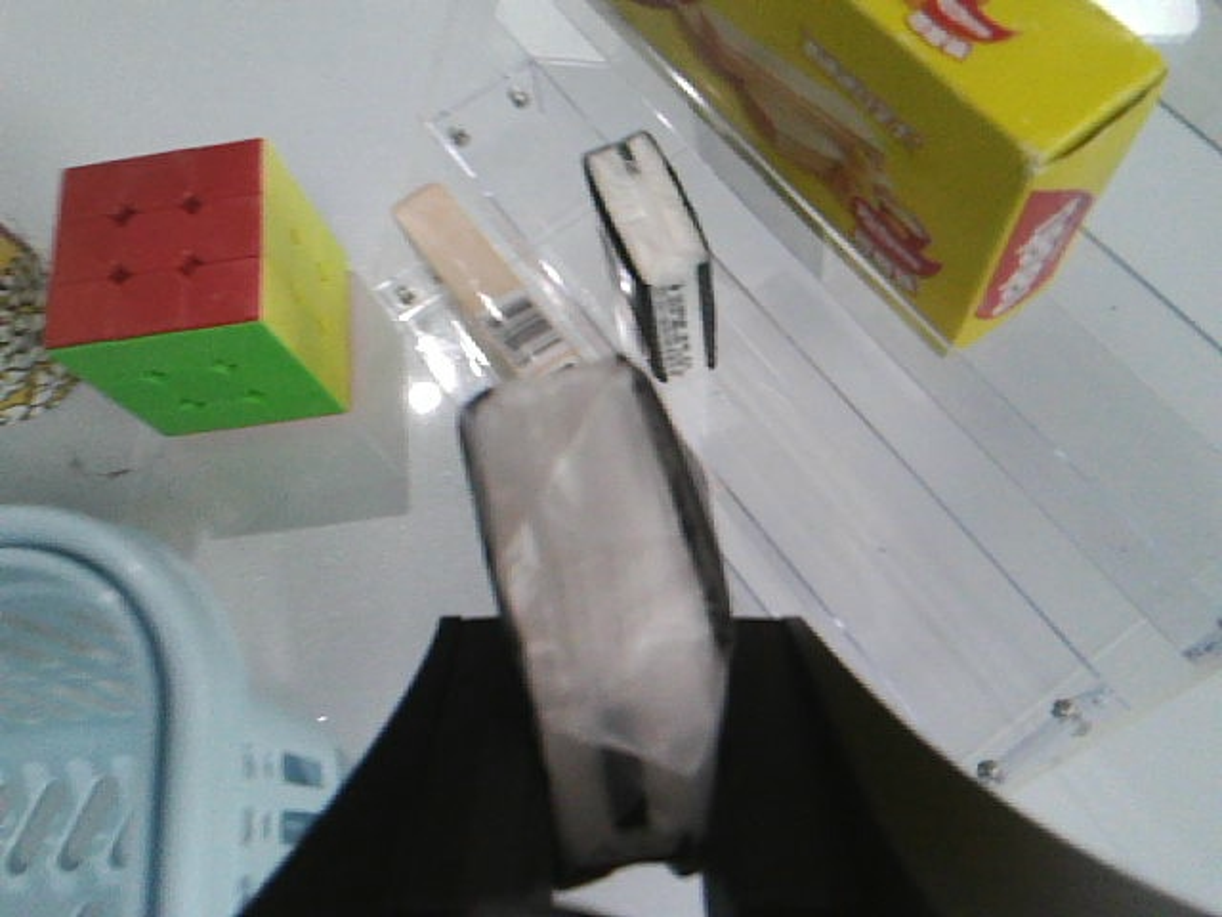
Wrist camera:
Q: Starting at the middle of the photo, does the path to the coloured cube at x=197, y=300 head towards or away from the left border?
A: towards
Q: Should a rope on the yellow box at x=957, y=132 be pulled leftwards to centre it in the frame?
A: yes
